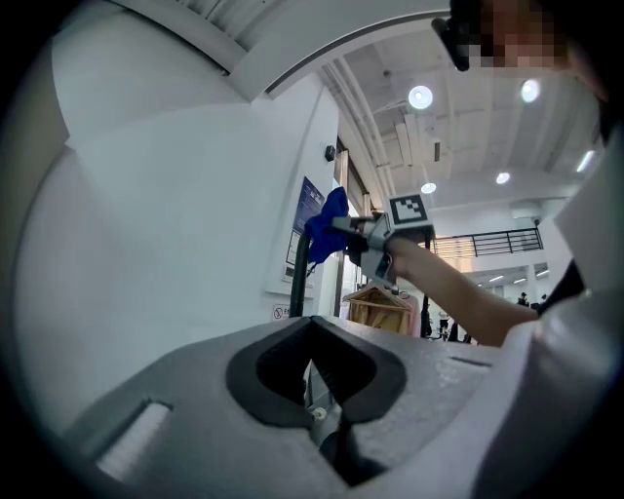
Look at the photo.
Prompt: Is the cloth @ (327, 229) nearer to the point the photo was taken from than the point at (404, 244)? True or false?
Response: false

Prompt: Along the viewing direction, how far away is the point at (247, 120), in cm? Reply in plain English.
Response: The point at (247, 120) sits 66.3 centimetres from the camera.

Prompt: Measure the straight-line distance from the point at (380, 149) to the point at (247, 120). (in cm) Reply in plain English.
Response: The point at (380, 149) and the point at (247, 120) are 361.6 centimetres apart.

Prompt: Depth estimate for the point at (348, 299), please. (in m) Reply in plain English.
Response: The depth of the point at (348, 299) is 0.943 metres.

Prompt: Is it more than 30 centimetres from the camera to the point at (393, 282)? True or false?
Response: false

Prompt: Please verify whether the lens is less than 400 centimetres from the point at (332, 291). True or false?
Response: true

